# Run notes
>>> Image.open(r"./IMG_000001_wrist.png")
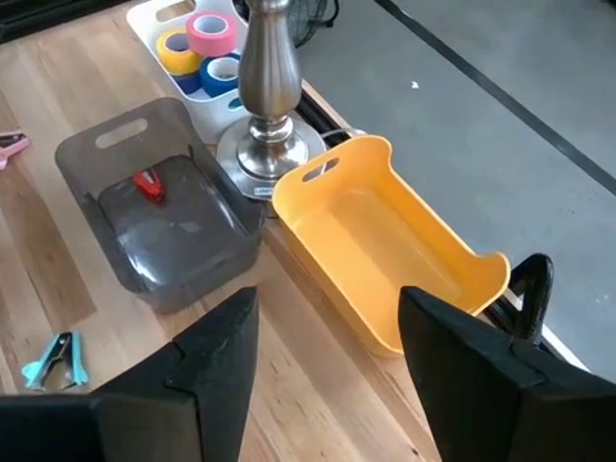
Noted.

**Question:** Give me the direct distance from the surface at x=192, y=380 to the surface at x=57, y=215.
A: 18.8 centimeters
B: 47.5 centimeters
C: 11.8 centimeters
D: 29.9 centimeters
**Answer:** B

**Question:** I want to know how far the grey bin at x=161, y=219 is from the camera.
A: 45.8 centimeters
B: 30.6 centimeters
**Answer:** A

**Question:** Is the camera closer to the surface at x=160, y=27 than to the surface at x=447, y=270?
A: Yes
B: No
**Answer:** B

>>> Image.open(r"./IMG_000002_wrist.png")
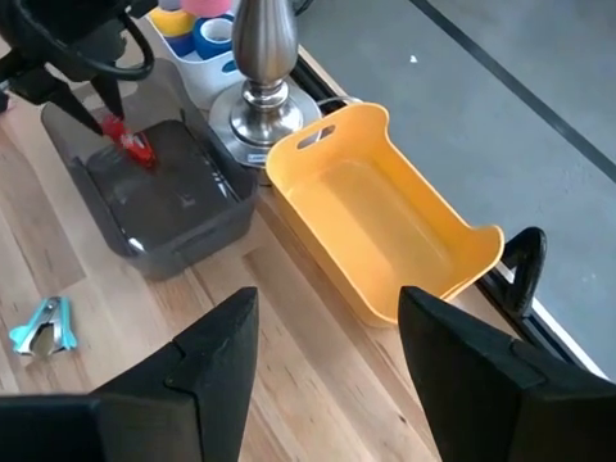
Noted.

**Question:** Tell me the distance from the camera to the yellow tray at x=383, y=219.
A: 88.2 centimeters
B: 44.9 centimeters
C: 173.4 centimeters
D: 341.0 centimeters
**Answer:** B

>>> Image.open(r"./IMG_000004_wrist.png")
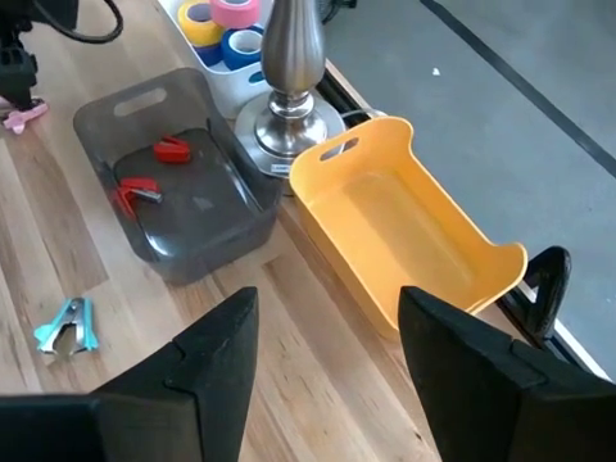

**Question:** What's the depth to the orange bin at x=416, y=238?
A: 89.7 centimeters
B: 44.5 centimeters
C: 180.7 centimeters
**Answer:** B

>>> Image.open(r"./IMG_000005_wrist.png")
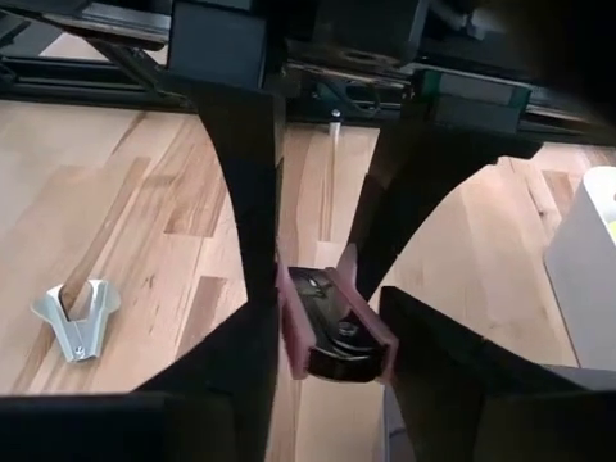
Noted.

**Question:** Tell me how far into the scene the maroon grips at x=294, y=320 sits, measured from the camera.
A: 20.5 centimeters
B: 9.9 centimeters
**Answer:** B

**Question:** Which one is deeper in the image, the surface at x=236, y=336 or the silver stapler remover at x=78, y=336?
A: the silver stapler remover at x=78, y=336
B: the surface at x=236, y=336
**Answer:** A

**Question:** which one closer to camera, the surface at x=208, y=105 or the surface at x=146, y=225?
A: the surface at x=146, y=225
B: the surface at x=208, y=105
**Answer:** B

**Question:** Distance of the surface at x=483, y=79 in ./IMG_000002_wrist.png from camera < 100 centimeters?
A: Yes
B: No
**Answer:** B

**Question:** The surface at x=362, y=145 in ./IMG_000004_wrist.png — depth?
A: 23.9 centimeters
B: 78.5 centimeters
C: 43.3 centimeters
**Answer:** C

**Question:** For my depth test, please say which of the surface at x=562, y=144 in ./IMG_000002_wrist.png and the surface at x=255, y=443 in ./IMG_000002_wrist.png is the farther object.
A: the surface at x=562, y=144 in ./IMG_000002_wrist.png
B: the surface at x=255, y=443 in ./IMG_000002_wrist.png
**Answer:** A

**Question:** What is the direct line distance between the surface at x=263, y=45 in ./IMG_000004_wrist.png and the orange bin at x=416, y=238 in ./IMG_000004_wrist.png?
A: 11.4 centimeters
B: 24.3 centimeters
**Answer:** B

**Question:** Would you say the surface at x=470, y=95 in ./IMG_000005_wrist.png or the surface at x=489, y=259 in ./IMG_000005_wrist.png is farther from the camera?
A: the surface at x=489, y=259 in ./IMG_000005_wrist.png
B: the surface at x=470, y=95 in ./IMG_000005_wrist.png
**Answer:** A

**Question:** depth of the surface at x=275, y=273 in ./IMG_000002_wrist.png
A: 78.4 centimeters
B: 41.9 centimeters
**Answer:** B

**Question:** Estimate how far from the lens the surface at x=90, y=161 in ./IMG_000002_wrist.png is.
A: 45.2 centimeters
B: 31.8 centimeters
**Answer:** A

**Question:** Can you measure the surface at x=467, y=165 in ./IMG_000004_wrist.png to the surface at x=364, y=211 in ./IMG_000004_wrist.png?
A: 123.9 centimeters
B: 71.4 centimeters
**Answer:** A

